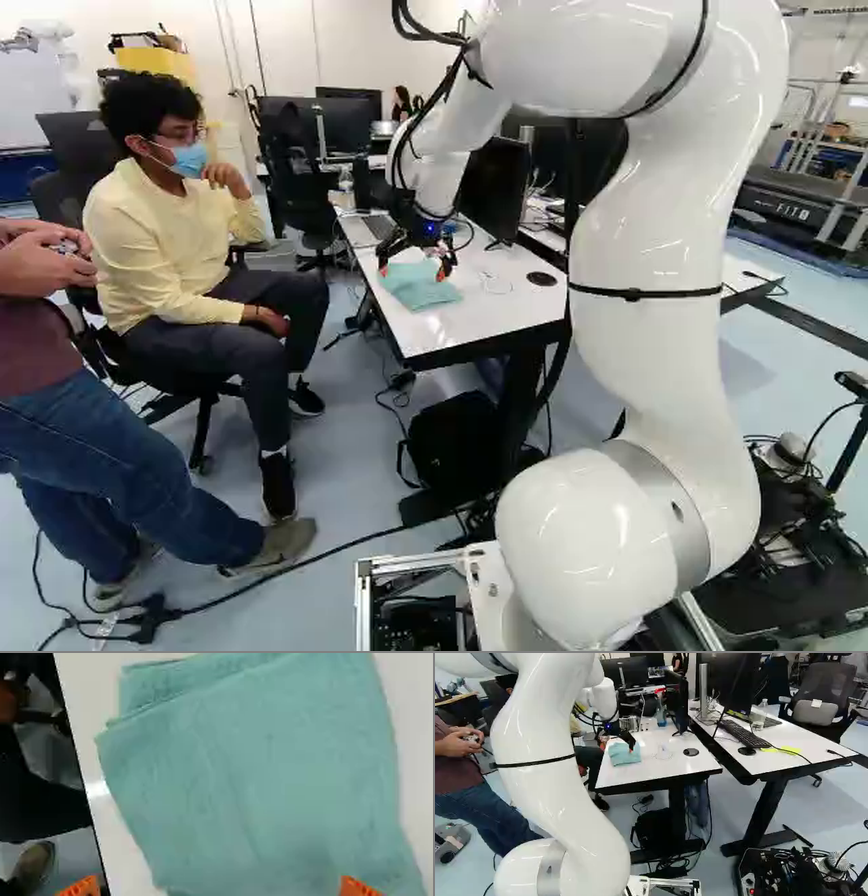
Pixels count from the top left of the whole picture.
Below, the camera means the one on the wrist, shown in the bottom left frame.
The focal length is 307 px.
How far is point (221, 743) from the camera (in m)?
0.200
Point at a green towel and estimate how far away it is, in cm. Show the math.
Pixel: (261, 791)
Edge pixels: (145, 856), (399, 791)
Span in the image = sqrt((399 - 145)**2 + (856 - 791)**2) = 262 px
Actual span ~ 17.1 cm
Distance = focal length * actual span / span in the image = 307 * 17.1 / 262 = 20.0 cm
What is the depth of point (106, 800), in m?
0.234
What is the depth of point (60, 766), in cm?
108.9
